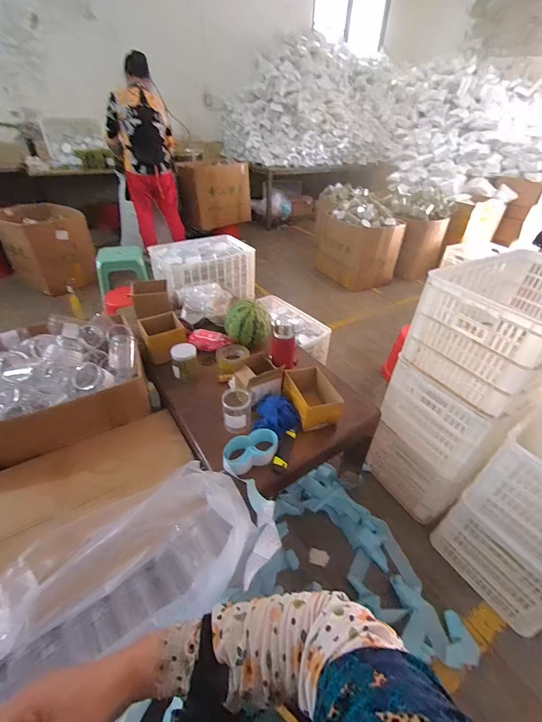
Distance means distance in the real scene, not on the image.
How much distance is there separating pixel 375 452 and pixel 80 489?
3.542 ft

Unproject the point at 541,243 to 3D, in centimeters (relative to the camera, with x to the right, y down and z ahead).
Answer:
(169.4, -73.3, 197.1)

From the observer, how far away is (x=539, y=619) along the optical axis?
905mm

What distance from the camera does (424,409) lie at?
1.048 meters

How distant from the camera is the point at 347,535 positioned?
1.163 meters

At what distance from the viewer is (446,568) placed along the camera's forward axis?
109.9cm

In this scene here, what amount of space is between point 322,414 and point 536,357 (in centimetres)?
54.6

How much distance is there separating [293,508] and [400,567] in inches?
15.99

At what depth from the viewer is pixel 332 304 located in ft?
8.132

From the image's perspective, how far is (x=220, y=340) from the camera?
1.296 m

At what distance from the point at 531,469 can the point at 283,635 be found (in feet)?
2.625

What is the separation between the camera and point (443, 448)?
1.026 metres

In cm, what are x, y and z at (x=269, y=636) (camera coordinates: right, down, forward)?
(-0.1, 26.9, 30.8)

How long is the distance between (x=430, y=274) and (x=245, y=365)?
24.46 inches

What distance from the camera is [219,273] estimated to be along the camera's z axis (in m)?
1.779

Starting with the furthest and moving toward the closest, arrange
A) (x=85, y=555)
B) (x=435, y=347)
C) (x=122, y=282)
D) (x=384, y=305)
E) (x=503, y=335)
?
(x=384, y=305) > (x=122, y=282) > (x=435, y=347) > (x=503, y=335) > (x=85, y=555)

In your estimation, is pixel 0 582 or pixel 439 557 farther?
pixel 439 557

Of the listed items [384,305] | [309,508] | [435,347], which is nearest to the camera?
[435,347]

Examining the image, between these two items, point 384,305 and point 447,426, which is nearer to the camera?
point 447,426

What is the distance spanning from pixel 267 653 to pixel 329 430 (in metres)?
0.709

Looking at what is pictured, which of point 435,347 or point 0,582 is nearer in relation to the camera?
point 0,582

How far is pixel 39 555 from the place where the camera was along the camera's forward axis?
0.724 metres

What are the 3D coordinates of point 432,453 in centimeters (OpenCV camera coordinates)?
(55.2, 31.7, 107.4)
